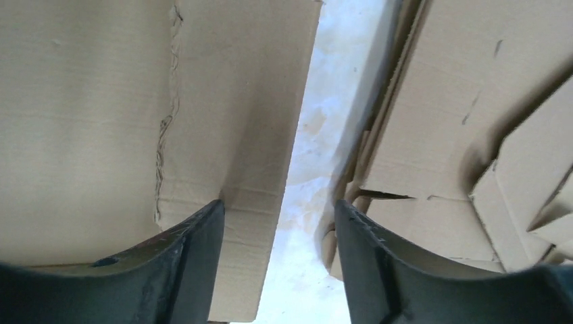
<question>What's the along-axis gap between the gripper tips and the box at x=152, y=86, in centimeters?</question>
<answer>around 6.4 centimeters</answer>
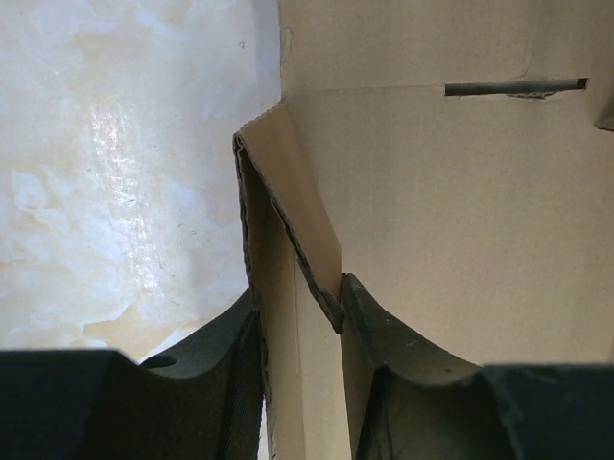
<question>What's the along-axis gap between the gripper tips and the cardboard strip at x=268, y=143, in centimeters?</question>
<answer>around 2.1 centimeters</answer>
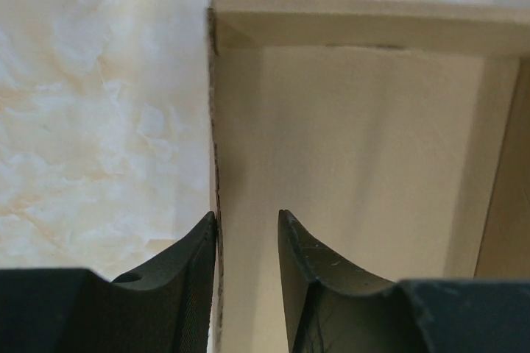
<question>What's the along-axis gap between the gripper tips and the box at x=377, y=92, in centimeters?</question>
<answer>around 7.2 centimeters</answer>
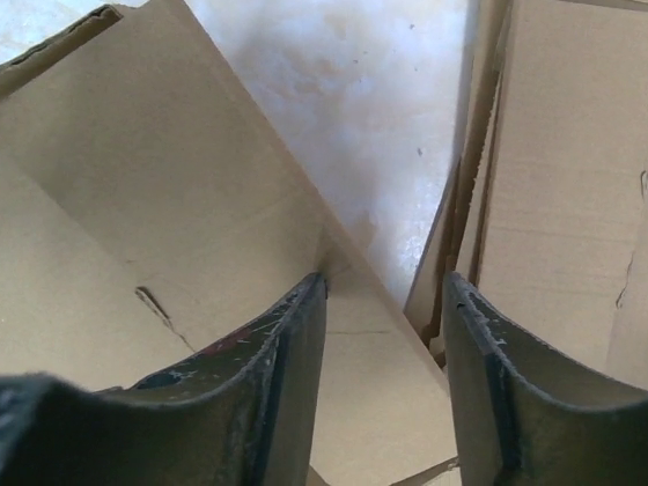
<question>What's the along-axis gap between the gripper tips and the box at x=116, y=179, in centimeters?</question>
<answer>around 1.0 centimeters</answer>
